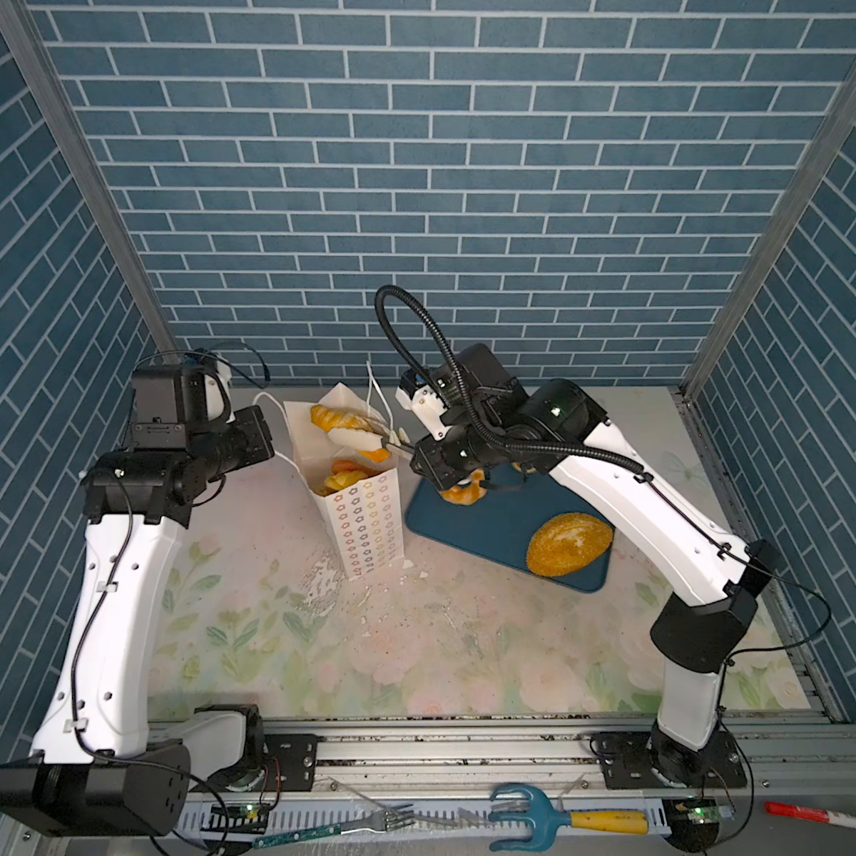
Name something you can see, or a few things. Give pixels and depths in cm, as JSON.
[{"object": "large sesame bread loaf", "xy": [565, 543], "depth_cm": 92.1}]
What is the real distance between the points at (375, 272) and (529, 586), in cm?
67.0
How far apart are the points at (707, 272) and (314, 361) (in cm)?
86.2
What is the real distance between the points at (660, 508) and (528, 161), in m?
0.67
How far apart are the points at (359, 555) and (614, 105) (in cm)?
82.3
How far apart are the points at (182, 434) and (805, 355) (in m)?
0.99
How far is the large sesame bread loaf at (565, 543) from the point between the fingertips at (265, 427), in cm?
54.6
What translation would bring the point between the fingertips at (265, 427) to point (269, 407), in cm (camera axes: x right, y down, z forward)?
-0.5, -2.9, 3.7
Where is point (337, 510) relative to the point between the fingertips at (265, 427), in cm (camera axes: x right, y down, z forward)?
9.3, 12.0, 4.1
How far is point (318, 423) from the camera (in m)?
0.81
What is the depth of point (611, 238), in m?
0.99
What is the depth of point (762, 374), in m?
1.03
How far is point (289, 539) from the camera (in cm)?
99.6
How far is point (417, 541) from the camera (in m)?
0.99
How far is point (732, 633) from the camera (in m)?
0.44
